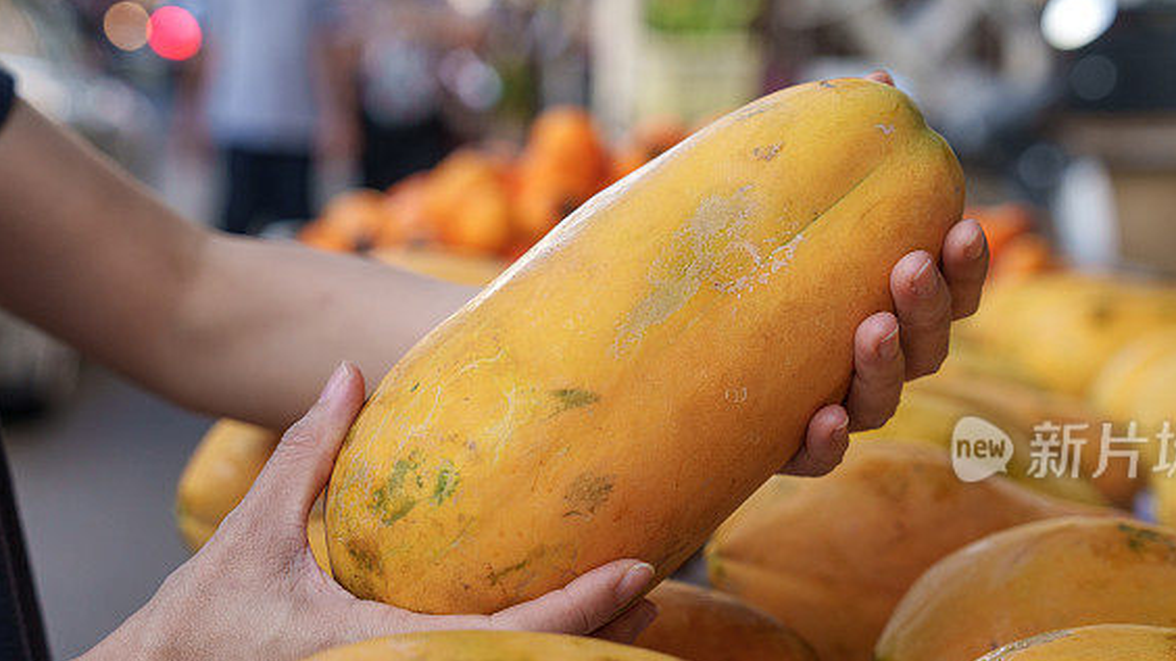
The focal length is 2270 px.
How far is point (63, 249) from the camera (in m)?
1.175
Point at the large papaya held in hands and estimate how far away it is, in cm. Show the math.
Pixel: (639, 355)
Edge pixels: (351, 586), (926, 130)
Size in the image = sqrt((926 - 351)^2 + (586 - 130)^2) = 734 px
Real size ≈ 29.5 cm
Depth = focal length * real size / size in the image = 2270 * 29.5 / 734 = 91.2 cm
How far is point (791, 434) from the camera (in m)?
0.950
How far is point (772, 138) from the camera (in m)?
0.949
